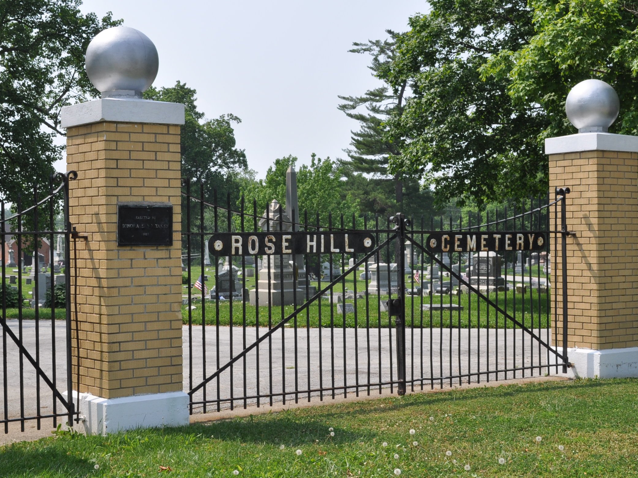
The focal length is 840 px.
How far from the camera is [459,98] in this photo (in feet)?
70.2

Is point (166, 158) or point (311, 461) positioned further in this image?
point (166, 158)

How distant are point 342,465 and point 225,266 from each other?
33.3 m

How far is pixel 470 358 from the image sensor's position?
11.0 meters

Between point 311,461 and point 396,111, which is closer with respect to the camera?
point 311,461

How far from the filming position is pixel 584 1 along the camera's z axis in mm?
14463

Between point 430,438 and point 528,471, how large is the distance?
0.90 m

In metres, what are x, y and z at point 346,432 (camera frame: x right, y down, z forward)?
(0.20, 1.40, 6.06)

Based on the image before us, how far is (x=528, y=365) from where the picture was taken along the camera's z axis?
1034 centimetres

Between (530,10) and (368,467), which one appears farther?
(530,10)

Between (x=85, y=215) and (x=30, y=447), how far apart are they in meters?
1.68

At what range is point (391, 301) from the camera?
24.9ft

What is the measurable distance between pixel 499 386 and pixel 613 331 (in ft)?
4.88

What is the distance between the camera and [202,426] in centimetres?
628

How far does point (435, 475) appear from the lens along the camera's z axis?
16.4 feet

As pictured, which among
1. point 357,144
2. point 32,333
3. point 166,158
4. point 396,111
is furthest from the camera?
point 357,144

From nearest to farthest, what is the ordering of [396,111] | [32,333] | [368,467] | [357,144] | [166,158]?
1. [368,467]
2. [166,158]
3. [32,333]
4. [396,111]
5. [357,144]

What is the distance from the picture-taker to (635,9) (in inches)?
631

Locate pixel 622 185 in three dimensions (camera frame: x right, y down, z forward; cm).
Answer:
(317, -56, 886)

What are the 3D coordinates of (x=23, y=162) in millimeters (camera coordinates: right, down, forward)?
(-8396, -2188, 23485)

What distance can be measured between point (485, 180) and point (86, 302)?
662 inches

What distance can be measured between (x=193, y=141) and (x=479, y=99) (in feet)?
145

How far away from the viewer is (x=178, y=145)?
20.3ft
